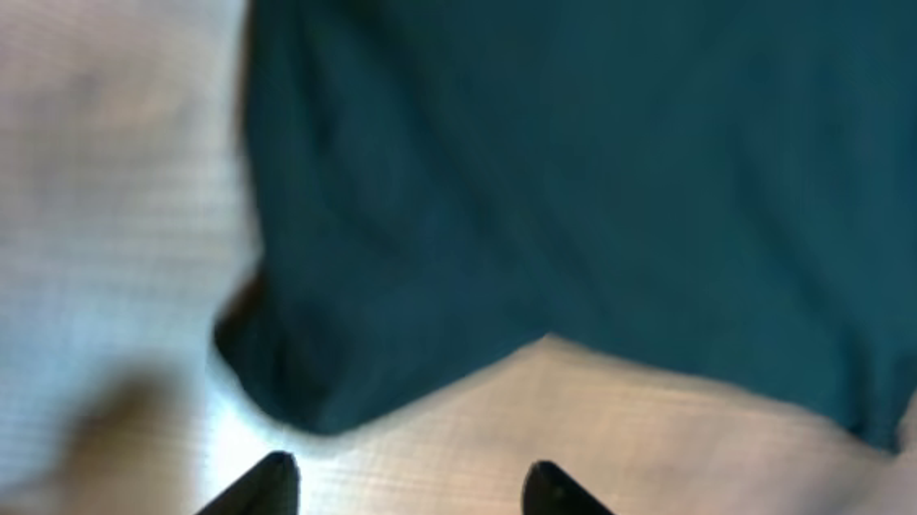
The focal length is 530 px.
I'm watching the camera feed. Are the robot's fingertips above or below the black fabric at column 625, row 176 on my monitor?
below
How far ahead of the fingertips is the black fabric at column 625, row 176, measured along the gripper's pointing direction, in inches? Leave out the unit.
7.5
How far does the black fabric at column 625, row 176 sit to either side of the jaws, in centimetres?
right 10.4
